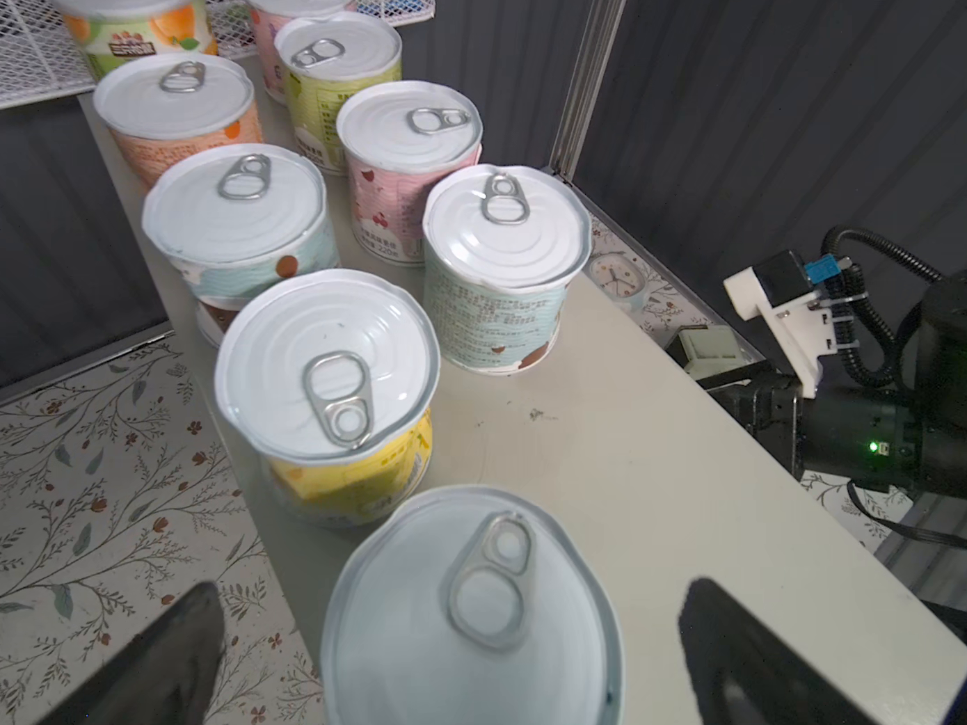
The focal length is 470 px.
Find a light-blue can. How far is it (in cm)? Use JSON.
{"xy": [471, 643], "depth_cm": 11.8}
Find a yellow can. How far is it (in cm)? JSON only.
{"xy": [325, 369], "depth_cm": 16.1}
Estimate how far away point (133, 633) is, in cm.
45.6
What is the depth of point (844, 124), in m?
0.550
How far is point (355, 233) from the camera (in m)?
0.279
